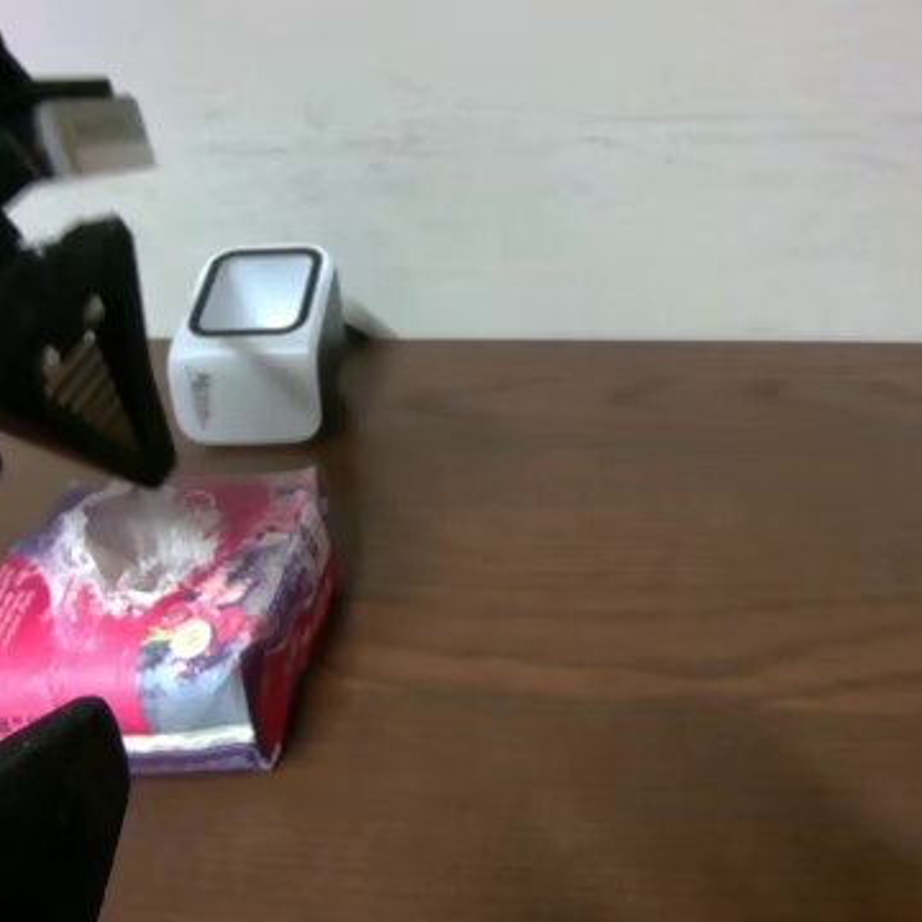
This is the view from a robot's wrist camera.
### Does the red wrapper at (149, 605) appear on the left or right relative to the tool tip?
left

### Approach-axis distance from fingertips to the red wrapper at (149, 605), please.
17 cm

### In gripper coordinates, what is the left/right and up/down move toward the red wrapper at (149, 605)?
13 cm left, 9 cm down

